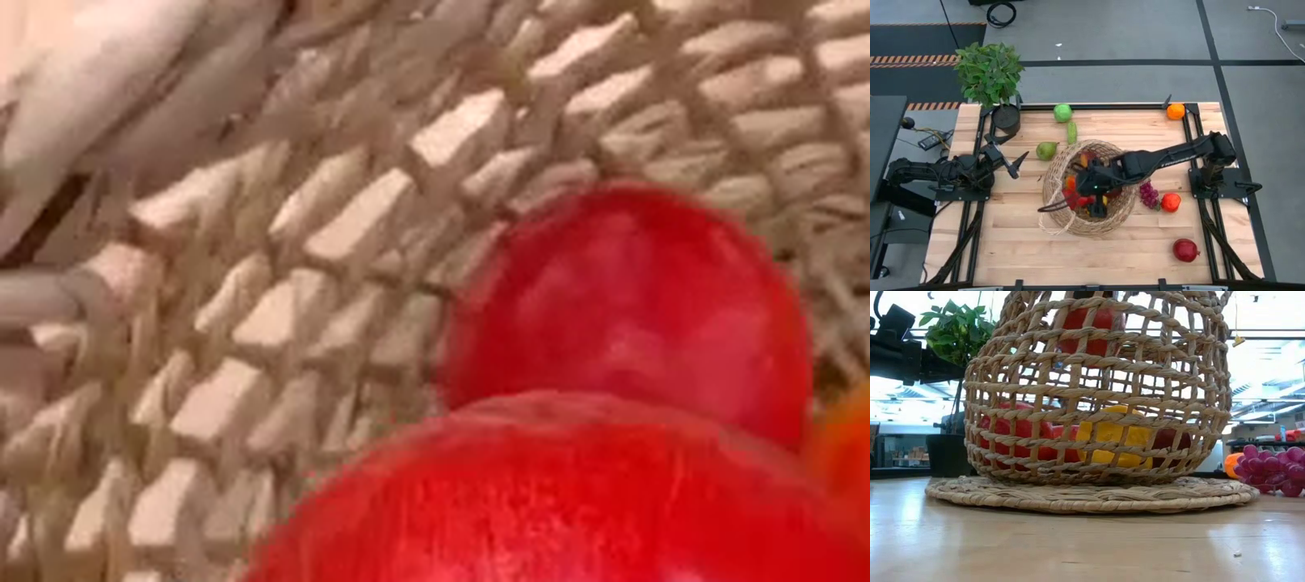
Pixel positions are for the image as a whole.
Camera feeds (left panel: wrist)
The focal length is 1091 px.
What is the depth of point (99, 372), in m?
0.170
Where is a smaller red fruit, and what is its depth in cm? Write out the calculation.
Pixel: (626, 304)
Opposite edges: (470, 285), (809, 331)
Apparent size = √((809 − 470)² + (331 − 285)²) = 342 px
True size ≈ 7.2 cm
Distance from the camera = focal length × true size ÷ apparent size = 1091 × 7.2 ÷ 342 = 23.0 cm
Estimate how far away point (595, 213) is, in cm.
22.7
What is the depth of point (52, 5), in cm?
33.7
